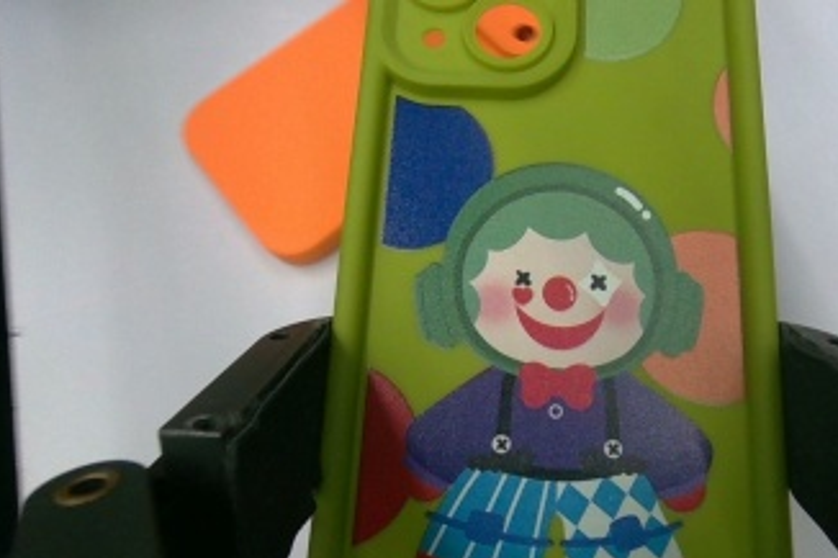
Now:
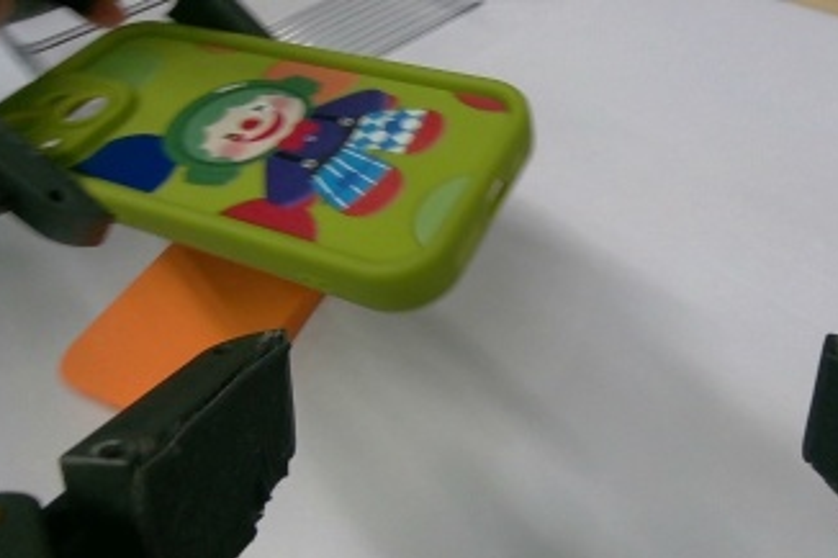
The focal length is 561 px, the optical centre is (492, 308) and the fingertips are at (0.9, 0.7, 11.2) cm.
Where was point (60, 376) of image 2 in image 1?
[181, 133]
